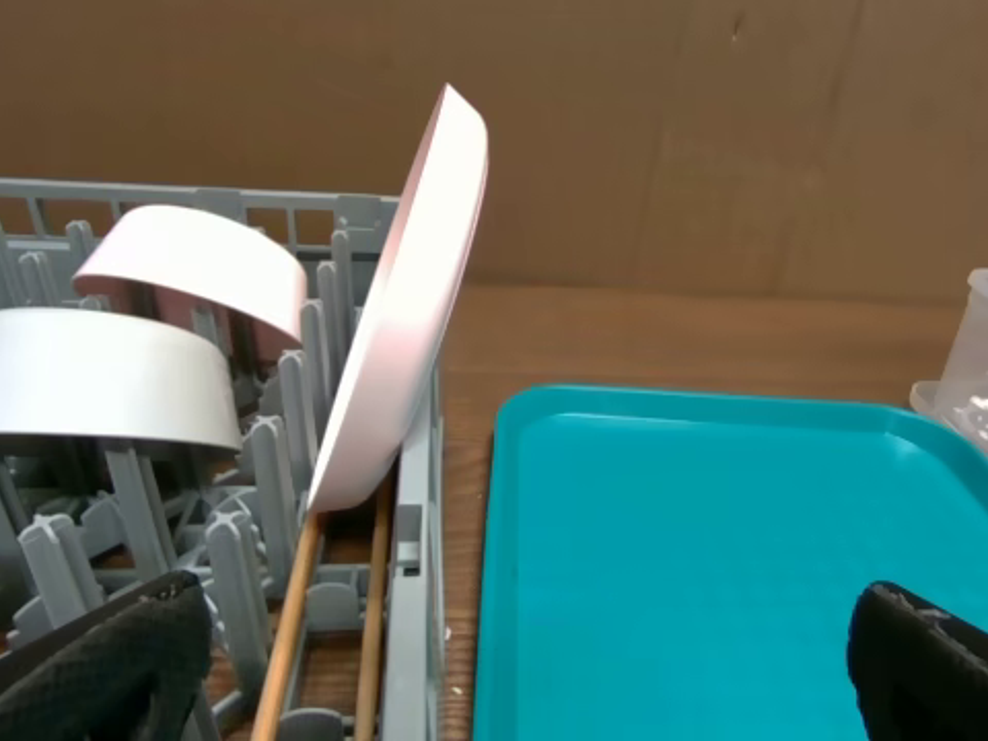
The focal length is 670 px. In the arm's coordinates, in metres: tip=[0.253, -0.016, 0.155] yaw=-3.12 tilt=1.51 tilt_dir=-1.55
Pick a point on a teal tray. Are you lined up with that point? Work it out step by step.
Teal tray: pixel (702, 515)
Spot straight below the gripper: below the picture
Gap right in the picture ≈ 0.109 m
Gap up in the picture ≈ 0.212 m
Picture right, in the arm's axes = (cos(yaw), sin(yaw)) = (cos(-3.12), sin(-3.12)) = (-1.000, -0.022)
Picture up, in the arm's axes = (-sin(yaw), cos(yaw)) = (0.022, -1.000)
Move = gap right × picture right + gap up × picture up = 0.109 × (-1.000, -0.022) + 0.212 × (0.022, -1.000) = (-0.104, -0.214) m
Goal = tip + move = (0.253, -0.016) + (-0.104, -0.214) = (0.149, -0.230) m
Distance to move = √((-0.104)² + (-0.214)²) = 0.238 m
Lined up (within 0.02 m)? 0.238 ≥ 0.02, so no
